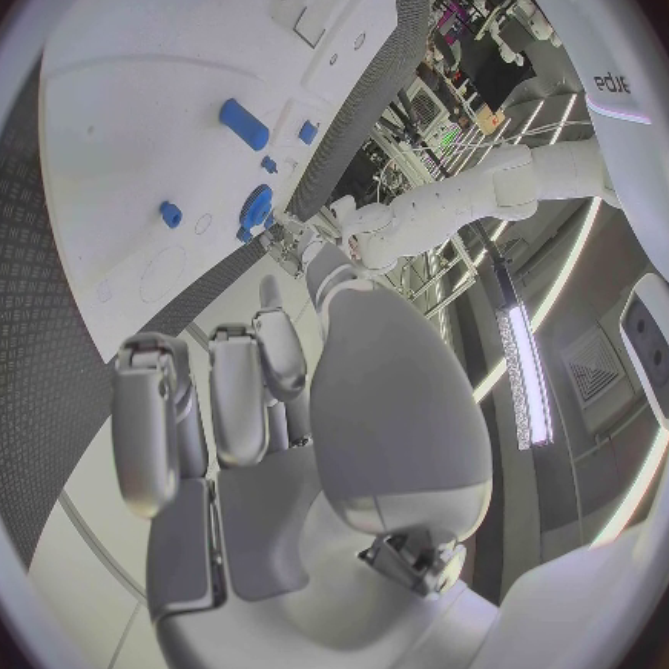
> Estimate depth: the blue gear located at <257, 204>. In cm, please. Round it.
26cm
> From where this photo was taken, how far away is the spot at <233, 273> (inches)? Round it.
16in
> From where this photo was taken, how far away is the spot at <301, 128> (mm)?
225mm
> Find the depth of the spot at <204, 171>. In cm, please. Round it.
14cm
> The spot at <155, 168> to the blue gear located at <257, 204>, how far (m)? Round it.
0.18m
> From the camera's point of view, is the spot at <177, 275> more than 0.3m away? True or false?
false
